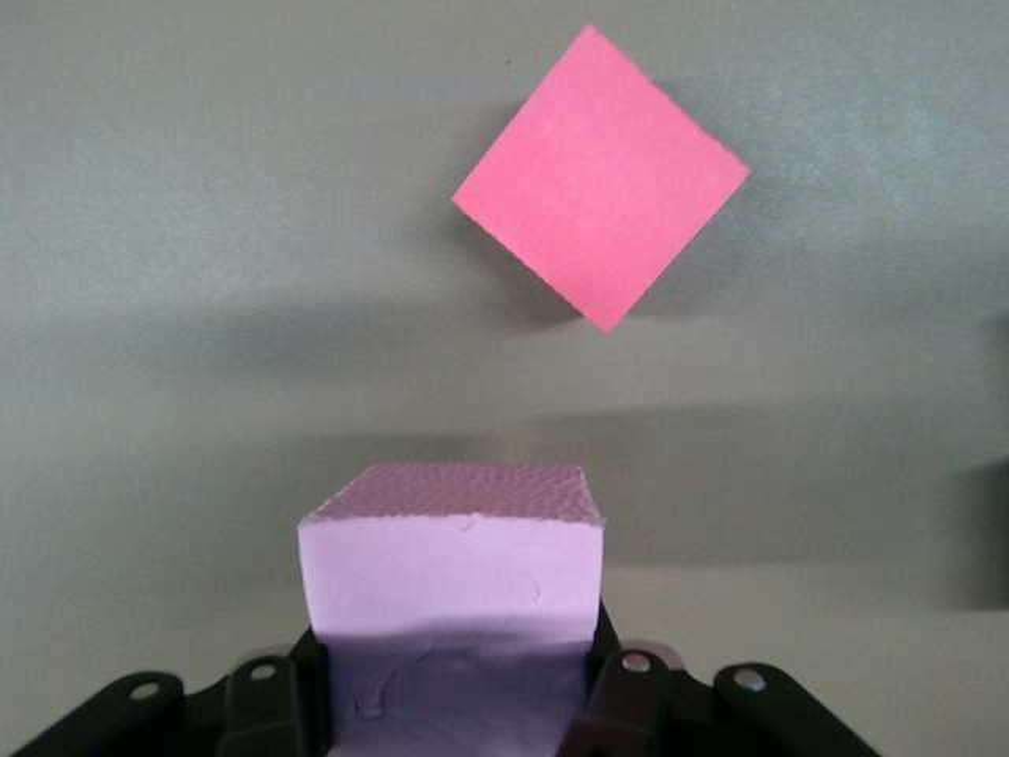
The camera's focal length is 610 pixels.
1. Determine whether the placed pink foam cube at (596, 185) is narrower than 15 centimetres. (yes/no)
yes
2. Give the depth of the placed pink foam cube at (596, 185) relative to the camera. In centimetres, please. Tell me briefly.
16.7 centimetres from the camera.
